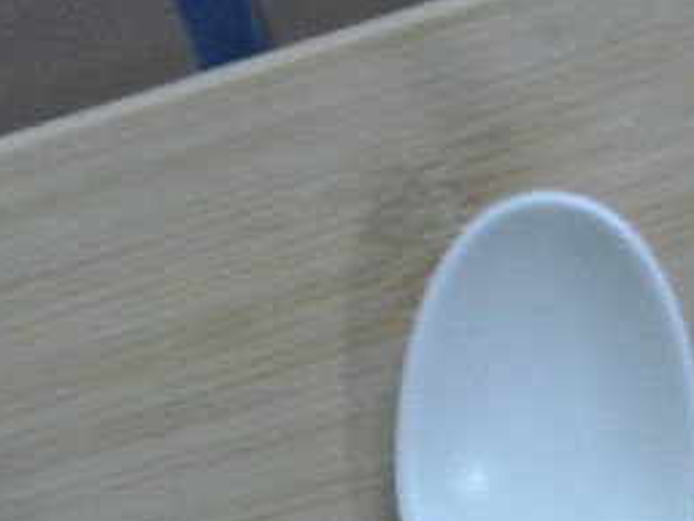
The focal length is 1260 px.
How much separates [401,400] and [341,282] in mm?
15

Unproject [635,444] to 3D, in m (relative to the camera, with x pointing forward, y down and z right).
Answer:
(0.137, 0.020, 0.032)

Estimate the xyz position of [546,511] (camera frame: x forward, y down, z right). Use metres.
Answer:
(0.137, 0.028, 0.022)

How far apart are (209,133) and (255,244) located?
1.3 centimetres

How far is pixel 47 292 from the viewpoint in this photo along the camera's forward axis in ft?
0.487

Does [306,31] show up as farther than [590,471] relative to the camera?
Yes

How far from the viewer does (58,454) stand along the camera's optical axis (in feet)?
0.491

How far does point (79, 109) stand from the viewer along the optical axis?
162 millimetres

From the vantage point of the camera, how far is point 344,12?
15.8cm

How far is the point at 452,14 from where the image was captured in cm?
14.1

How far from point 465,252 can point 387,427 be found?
2.3cm

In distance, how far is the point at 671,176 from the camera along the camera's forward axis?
139 millimetres

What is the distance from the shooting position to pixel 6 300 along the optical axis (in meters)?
0.149

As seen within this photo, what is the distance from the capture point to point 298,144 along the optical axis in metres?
0.144

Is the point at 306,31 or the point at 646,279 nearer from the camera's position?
the point at 646,279

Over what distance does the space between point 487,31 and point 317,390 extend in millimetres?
45

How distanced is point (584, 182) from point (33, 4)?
2.84 inches

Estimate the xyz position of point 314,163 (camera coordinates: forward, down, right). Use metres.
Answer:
(0.144, -0.011, -0.004)

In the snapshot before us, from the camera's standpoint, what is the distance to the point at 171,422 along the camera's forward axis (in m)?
0.148

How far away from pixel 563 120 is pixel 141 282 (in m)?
0.051
